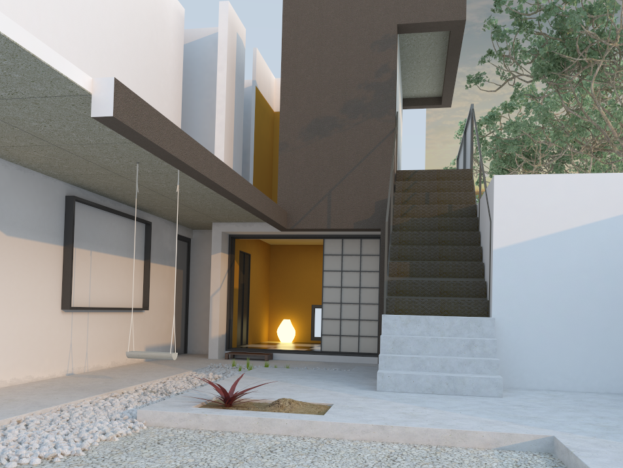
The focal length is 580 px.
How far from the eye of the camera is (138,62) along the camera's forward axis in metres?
8.38

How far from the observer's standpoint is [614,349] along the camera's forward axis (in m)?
5.80

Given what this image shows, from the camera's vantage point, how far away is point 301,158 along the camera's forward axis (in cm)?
890

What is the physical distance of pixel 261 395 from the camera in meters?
4.99

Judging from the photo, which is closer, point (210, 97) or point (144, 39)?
point (144, 39)

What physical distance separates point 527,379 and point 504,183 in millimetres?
2069

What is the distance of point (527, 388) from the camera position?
5895 millimetres

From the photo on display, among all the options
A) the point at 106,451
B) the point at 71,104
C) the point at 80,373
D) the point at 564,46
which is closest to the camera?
the point at 106,451

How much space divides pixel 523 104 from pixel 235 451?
13.3 meters

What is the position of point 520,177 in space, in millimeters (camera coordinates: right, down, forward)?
(2200, -592, 6204)

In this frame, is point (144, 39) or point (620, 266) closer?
point (620, 266)

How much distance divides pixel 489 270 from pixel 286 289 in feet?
21.2

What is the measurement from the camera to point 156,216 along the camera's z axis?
348 inches

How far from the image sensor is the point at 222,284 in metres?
9.31

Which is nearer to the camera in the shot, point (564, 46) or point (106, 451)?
point (106, 451)

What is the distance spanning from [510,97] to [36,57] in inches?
309

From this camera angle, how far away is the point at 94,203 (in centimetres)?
695

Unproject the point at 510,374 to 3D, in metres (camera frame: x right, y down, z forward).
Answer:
(2.09, 1.47, 5.94)

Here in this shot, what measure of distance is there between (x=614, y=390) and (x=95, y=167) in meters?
5.70

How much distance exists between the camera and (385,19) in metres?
8.95

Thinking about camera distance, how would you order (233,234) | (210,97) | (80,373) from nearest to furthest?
(80,373) < (233,234) < (210,97)

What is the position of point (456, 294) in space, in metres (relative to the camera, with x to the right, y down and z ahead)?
(1.65, 0.69, 6.56)

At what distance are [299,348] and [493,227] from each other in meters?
4.92
